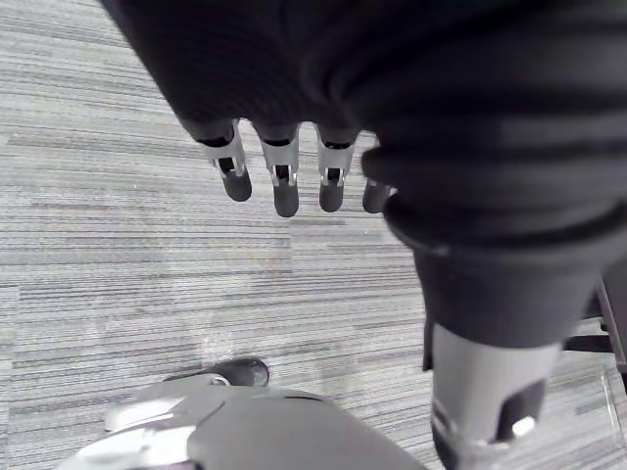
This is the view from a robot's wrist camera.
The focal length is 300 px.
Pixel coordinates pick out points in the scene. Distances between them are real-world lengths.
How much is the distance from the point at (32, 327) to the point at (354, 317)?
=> It's about 517 millimeters.
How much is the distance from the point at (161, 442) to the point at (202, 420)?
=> It's about 23 millimeters.
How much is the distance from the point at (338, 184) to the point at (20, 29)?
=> It's about 686 millimeters.
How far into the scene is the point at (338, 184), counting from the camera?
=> Its depth is about 173 millimeters.
